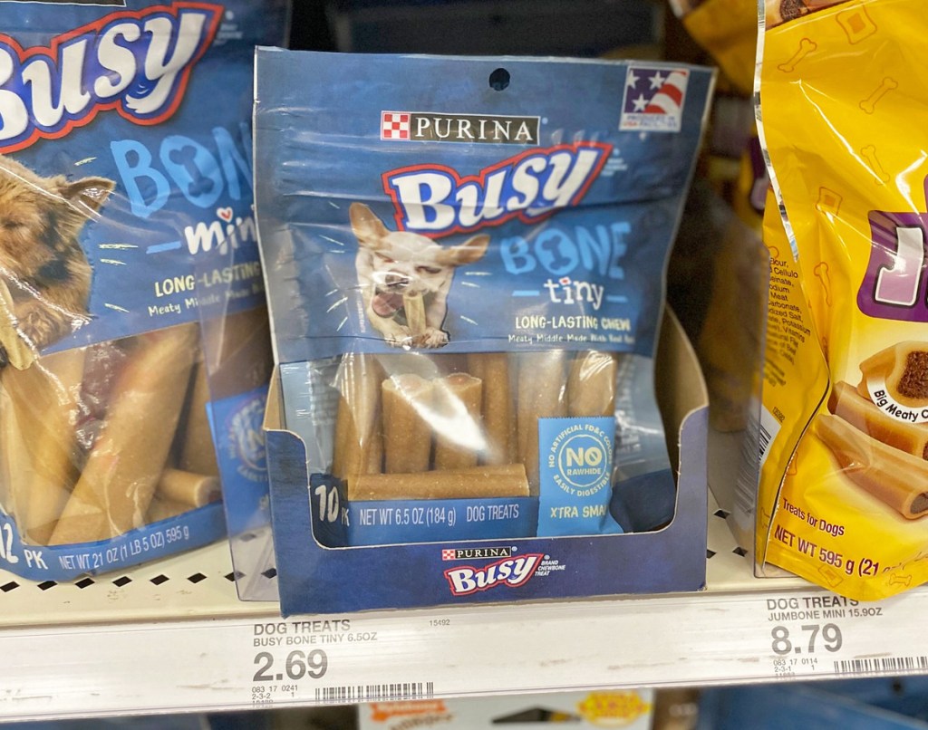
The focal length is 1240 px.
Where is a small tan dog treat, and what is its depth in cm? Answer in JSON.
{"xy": [130, 439], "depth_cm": 48.9}
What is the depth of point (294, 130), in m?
0.483
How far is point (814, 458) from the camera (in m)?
0.456
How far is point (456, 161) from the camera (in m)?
0.493
